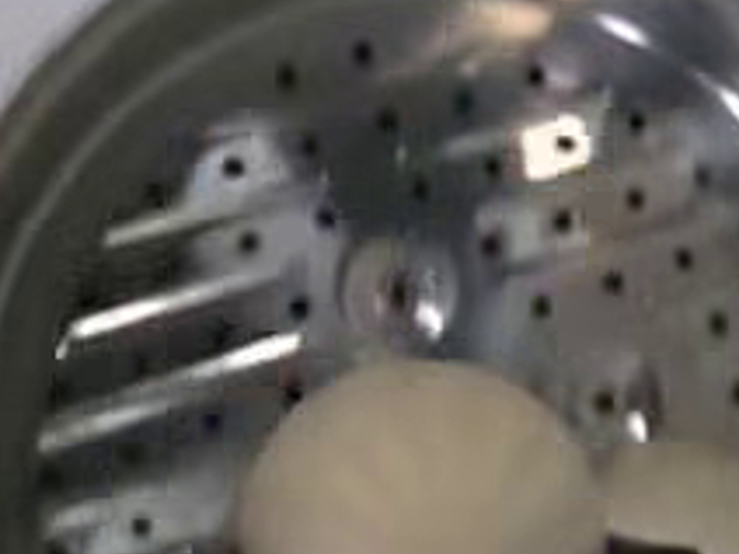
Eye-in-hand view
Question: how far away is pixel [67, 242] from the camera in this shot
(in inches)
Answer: 14

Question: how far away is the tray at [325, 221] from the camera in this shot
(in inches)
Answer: 14

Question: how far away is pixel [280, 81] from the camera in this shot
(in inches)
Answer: 14

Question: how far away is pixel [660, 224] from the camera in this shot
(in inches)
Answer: 15

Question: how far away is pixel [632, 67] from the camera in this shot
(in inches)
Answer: 15

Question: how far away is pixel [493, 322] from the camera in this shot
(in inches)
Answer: 14

